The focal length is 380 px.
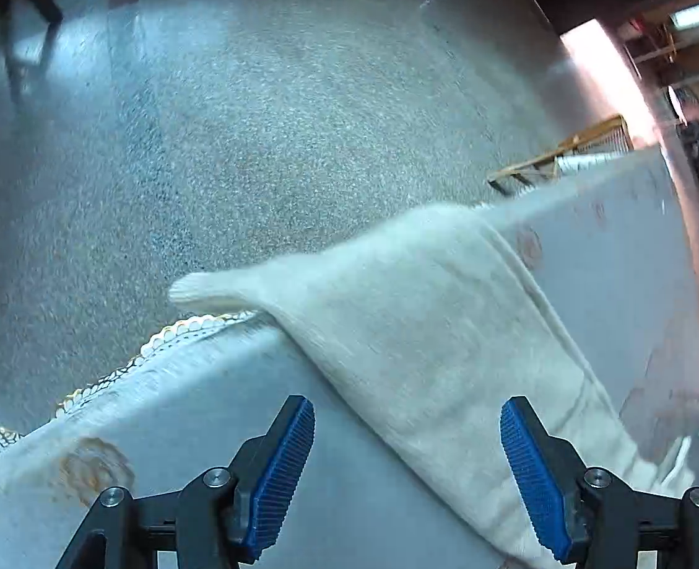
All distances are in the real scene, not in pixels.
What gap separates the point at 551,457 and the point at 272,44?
121.9 cm

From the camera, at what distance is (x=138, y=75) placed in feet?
2.580

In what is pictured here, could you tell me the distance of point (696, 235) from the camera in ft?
10.485

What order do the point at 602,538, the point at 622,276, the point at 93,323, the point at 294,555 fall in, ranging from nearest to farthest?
the point at 602,538, the point at 294,555, the point at 622,276, the point at 93,323

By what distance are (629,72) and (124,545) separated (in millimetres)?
4732

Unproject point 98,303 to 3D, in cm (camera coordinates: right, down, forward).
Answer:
(-57.4, 3.4, 72.5)

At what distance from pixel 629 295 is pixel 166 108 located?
1035 millimetres

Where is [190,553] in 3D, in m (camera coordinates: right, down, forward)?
(-0.031, 0.047, 0.052)

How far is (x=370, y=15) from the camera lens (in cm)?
116.6

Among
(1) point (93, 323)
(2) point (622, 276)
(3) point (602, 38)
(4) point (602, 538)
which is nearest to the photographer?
(4) point (602, 538)

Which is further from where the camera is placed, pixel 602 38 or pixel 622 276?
pixel 602 38

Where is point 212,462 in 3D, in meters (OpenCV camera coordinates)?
(-0.053, 0.064, 0.124)

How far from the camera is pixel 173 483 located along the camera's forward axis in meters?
0.116

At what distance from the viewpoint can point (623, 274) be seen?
311mm

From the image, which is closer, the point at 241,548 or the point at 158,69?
the point at 241,548

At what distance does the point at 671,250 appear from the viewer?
16.90 inches

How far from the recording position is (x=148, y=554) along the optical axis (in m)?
0.060

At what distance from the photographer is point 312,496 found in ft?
0.461

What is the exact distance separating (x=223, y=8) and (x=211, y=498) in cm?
127.4

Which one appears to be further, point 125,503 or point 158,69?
point 158,69

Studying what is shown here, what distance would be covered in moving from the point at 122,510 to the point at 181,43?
45.42 inches

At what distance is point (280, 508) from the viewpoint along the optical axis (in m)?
0.082
